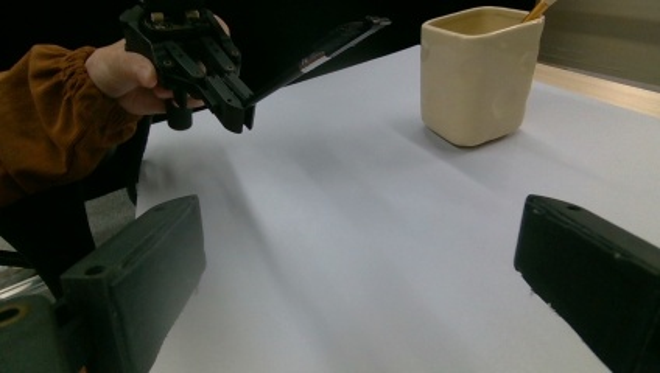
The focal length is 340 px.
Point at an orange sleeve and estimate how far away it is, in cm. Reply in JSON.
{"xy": [64, 123], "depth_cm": 30.1}
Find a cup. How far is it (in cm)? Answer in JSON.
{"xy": [480, 44], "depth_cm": 27.0}
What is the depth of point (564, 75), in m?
0.475
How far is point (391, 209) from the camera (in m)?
0.286
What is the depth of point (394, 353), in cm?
19.1
